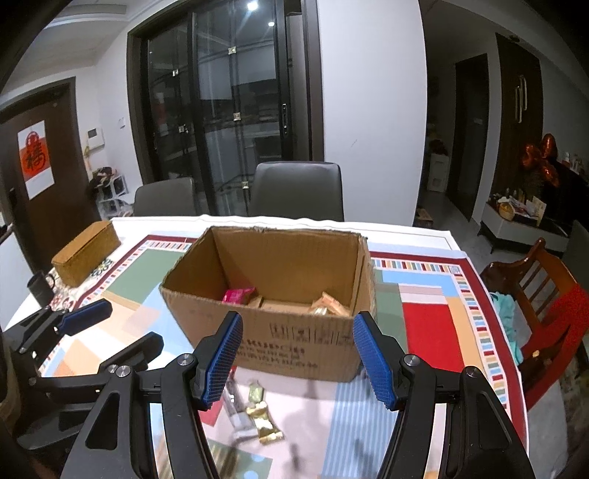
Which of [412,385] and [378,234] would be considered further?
[378,234]

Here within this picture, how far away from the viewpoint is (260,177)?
2.995 ft

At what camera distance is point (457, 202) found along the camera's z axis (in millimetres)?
2508

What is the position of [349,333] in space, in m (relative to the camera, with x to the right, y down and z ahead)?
(0.047, 0.072, 0.193)

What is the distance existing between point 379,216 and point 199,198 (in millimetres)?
1410

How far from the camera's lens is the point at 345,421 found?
0.223 meters

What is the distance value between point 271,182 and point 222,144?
83.8 centimetres

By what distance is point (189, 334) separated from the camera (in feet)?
0.860

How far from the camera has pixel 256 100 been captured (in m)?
1.201

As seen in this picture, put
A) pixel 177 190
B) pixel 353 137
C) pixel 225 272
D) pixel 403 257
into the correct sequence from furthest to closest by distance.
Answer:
1. pixel 353 137
2. pixel 177 190
3. pixel 403 257
4. pixel 225 272

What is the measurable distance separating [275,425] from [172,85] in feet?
6.735

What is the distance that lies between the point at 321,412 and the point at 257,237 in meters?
0.258

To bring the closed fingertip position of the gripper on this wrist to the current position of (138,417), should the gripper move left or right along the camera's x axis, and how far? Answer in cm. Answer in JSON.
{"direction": "left", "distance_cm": 5.5}

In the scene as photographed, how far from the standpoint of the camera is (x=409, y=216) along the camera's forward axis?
1324 mm

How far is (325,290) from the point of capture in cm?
36.2

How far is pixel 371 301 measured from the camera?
20.0 centimetres

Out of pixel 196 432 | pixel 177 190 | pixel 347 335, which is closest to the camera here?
pixel 196 432

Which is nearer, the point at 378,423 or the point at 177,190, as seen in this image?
the point at 378,423

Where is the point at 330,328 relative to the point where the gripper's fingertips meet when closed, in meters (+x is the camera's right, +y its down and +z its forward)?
(0.027, 0.030, 0.064)

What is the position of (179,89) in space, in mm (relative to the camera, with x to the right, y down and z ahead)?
(-905, -1254, 1222)

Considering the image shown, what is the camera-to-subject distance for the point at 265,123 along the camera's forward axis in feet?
4.236

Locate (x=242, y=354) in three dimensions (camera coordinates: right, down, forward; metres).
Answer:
(-0.069, 0.127, 0.261)

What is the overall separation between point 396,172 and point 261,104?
94.2 centimetres

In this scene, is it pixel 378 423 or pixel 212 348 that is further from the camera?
pixel 378 423

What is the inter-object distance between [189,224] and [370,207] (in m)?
1.068

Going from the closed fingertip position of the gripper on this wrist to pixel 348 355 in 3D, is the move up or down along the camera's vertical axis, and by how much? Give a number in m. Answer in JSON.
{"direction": "down", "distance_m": 0.069}

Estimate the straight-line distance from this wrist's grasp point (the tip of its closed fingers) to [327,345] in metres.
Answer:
0.102
